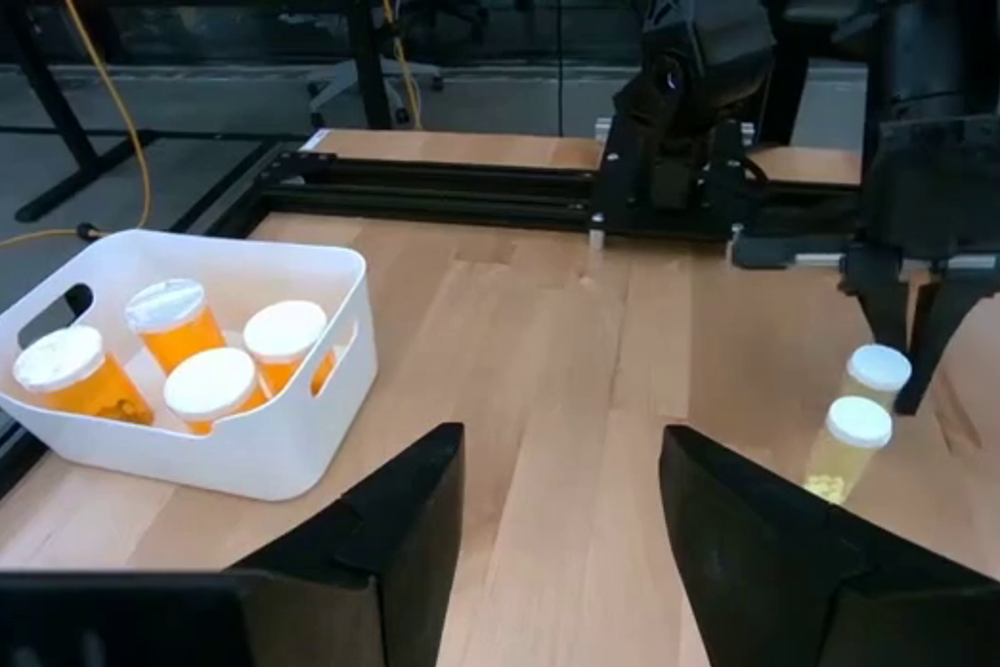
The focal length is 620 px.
Input: In which lateral direction, left or right, does the cap at pixel (58,362) sit relative to the gripper?
A) right
B) left
Output: B
Input: In which lateral direction, left or right, does the white bin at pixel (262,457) sit relative to the gripper?
A) left
B) right
Output: A
Input: In which lateral direction, left or right, does the small pale bottle at pixel (857,430) sit relative to the gripper?
A) left
B) right
Output: B
